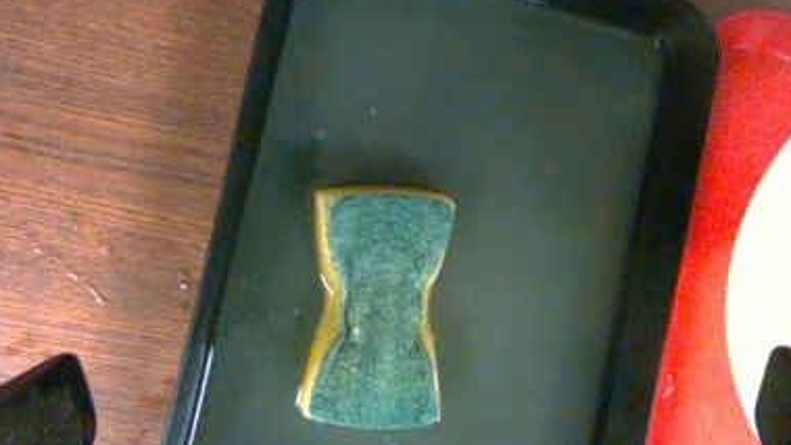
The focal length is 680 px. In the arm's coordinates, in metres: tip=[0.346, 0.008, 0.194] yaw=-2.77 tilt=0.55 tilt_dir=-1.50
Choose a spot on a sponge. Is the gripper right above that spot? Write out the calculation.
Sponge: pixel (382, 224)
Where the gripper would land: (349, 262)
Gap right in the picture ≈ 0.012 m
Gap up in the picture ≈ 0.016 m
Picture right, in the arm's axes = (cos(yaw), sin(yaw)) = (cos(-2.77), sin(-2.77)) = (-0.932, -0.363)
Picture up, in the arm's axes = (-sin(yaw), cos(yaw)) = (0.363, -0.932)
Move = gap right · picture right + gap up · picture up = 0.012 · (-0.932, -0.363) + 0.016 · (0.363, -0.932) = (-0.005, -0.019) m
New position = tip + move = (0.346, 0.008) + (-0.005, -0.019) = (0.341, -0.011) m
Distance to move = √((-0.005)² + (-0.019)²) = 0.01965 m
Lined up (within 0.02 m)? 0.01965 < 0.02, so yes
